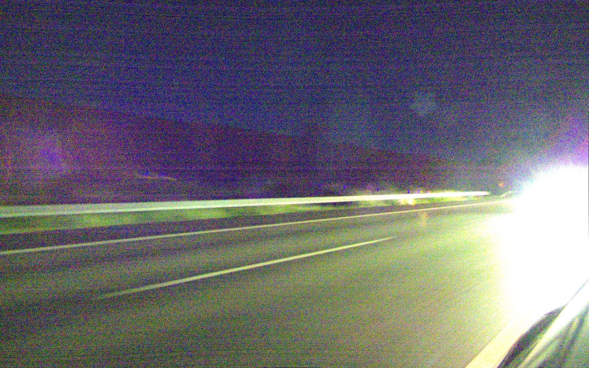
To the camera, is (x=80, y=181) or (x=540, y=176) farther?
(x=540, y=176)

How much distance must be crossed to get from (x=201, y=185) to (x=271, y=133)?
668 cm

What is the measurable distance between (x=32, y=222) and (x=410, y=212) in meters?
15.6

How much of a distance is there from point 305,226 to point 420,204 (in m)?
14.3

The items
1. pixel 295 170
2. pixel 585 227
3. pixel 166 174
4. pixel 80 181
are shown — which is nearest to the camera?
pixel 585 227

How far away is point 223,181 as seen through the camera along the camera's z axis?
60.3 feet

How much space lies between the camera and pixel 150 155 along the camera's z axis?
16.4 m

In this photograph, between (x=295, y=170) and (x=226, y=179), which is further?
(x=295, y=170)

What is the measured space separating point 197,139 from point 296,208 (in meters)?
7.20

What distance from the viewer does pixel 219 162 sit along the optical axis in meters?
18.9

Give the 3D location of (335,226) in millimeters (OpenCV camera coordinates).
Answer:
(1520, 1510, 10347)

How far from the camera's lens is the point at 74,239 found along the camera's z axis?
299 inches

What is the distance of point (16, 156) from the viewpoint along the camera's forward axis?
1292cm

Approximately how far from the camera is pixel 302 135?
20.8 meters

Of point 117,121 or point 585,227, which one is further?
point 117,121

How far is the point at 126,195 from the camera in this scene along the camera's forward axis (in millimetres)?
14419

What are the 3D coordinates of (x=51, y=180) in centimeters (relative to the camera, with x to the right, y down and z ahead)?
(-1059, 0, 1350)

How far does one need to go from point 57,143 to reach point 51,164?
0.94 m

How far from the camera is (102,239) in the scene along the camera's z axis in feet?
24.7

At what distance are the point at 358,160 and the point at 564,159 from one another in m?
75.9

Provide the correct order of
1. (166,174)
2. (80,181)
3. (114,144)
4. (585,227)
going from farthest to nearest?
(166,174)
(114,144)
(80,181)
(585,227)

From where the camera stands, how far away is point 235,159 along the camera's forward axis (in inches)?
776

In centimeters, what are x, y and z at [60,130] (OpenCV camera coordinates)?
(-1049, -220, 1388)
